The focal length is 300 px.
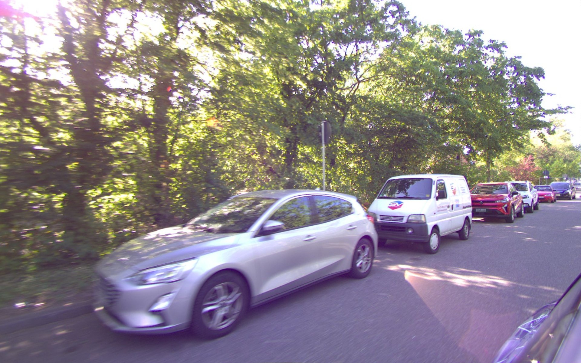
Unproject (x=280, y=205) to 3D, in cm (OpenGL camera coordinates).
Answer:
(-8, -33, -380)

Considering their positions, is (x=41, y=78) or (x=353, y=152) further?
(x=353, y=152)

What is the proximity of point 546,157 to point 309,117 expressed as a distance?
59.5 meters

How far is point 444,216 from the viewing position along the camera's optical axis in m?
6.96

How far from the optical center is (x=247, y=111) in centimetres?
681

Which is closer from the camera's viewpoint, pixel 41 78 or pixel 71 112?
pixel 41 78

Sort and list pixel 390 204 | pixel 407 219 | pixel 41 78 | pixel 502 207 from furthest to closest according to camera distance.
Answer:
pixel 502 207 > pixel 390 204 > pixel 407 219 > pixel 41 78

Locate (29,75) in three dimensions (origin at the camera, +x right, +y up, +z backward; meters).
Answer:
(-3.81, 1.46, -4.46)

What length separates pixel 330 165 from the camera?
12510 mm

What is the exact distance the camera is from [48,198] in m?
6.09

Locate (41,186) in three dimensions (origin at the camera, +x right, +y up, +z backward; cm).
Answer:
(-362, -12, -444)

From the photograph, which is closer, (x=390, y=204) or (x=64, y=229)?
(x=64, y=229)

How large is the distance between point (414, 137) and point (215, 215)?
368 inches

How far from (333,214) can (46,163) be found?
14.3 ft

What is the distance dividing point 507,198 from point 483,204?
829 mm

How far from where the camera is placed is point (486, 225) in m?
10.6

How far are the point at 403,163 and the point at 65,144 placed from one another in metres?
11.9

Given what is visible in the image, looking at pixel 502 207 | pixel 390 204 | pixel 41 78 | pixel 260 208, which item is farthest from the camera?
pixel 502 207

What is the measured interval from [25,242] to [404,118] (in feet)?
33.7

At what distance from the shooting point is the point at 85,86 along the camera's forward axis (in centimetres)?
498

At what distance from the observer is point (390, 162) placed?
13.0m

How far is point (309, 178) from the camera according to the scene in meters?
9.20

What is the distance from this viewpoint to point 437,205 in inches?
263
